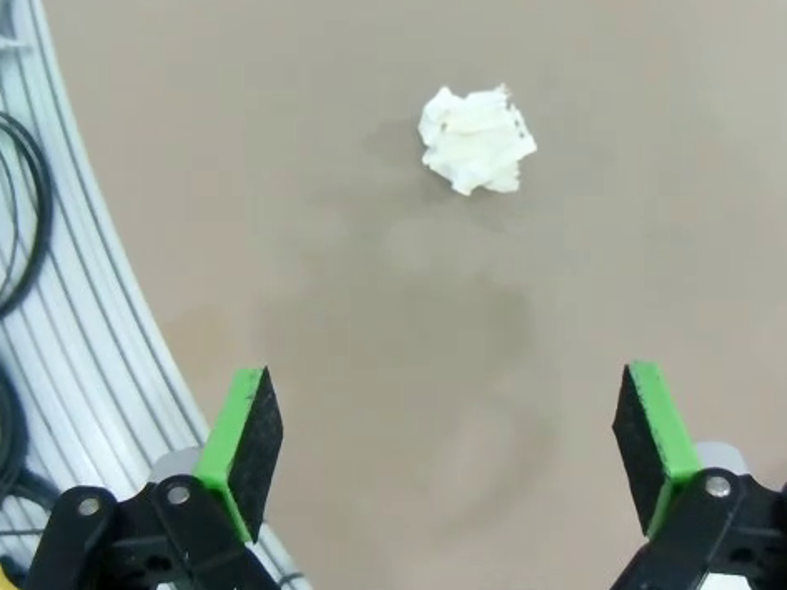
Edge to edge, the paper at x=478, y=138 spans 0.07 meters.
